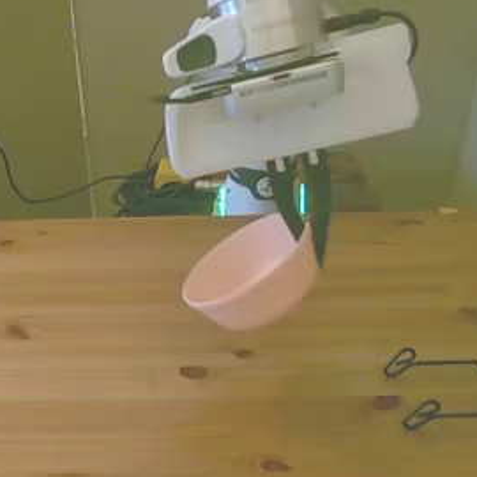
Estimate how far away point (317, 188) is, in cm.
57.3
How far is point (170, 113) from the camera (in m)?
0.560
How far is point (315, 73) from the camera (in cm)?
54.4
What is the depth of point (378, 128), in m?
0.549
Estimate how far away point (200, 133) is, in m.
0.567
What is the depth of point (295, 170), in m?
0.572
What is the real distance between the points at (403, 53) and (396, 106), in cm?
3.9
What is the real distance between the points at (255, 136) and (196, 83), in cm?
6.3
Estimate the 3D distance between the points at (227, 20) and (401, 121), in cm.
15.6
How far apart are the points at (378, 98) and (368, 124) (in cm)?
2.1
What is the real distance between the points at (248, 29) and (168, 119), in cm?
9.3
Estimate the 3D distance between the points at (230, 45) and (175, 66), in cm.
4.5
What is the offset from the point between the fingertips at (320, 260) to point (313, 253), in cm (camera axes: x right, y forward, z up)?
-0.9, -1.2, 0.6
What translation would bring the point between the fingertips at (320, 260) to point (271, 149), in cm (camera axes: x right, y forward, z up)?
-4.8, -3.7, 8.9
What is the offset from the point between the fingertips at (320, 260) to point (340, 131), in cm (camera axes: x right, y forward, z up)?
0.4, -4.8, 10.1
